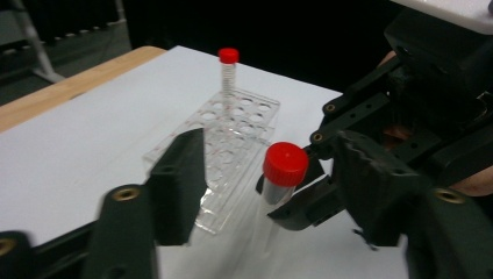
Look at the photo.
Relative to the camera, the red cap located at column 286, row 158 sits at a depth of five inches.
